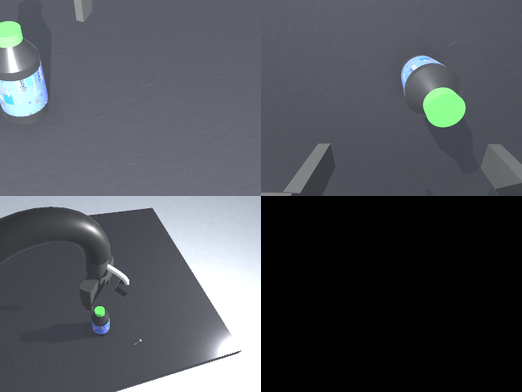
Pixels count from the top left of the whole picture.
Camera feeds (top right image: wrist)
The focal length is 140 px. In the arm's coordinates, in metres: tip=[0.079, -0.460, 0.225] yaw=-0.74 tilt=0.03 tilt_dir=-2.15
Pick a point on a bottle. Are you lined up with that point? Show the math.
Bottle: pixel (432, 90)
Going straight down, the gripper lands at: (398, 84)
Error right in the picture ≈ 0.023 m
Error up in the picture ≈ 0.032 m, ignoring height (the point only appears below the landing spot because of the viewpoint)
Picture right, in the arm's axes = (cos(yaw), sin(yaw)) = (cos(-0.74), sin(-0.74)) = (0.738, -0.674)
Picture up, in the arm's axes = (-sin(yaw), cos(yaw)) = (0.674, 0.738)
Move = error right * picture right + error up * picture up = 0.023 * (0.738, -0.674) + 0.032 * (0.674, 0.738) = (0.039, 0.008) m
Target = tip + move = (0.079, -0.460) + (0.039, 0.008) = (0.118, -0.452) m
Length of the move = sqrt(0.039^2 + 0.008^2) = 0.040 m
Lined up (within 0.02 m)? 0.040 >= 0.02, so no
